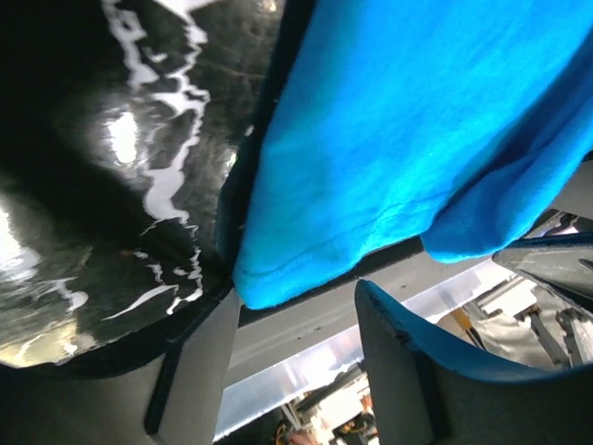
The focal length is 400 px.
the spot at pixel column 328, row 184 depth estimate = 107 mm
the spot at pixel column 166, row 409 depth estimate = 75 mm
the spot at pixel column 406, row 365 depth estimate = 80 mm
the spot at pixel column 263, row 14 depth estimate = 66 mm
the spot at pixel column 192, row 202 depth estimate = 97 mm
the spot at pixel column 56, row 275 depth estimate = 94 mm
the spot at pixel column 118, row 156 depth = 75 mm
